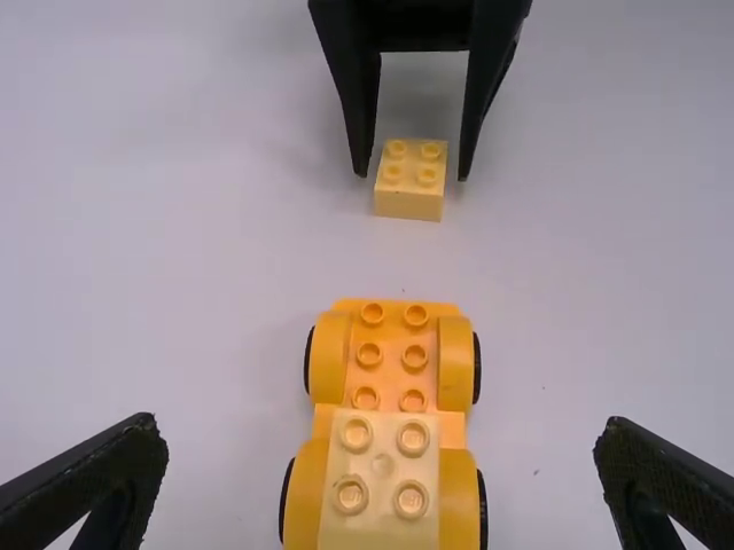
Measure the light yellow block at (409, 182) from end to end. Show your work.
Actual size ≈ 4.0 cm
Edges: (406, 218), (414, 139)
Size in pixels = √((414 − 406)² + (218 − 139)²) = 79 px
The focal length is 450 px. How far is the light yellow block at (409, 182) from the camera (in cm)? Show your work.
Distance = focal length × actual size ÷ size in pixels = 450 × 4.0 ÷ 79 = 22.8 cm
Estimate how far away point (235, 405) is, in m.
0.17
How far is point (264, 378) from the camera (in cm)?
17.9
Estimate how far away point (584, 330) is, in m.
0.18
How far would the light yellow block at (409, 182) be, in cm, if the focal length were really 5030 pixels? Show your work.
Distance = focal length × actual size ÷ size in pixels = 5030 × 4.0 ÷ 79 = 254.7 cm
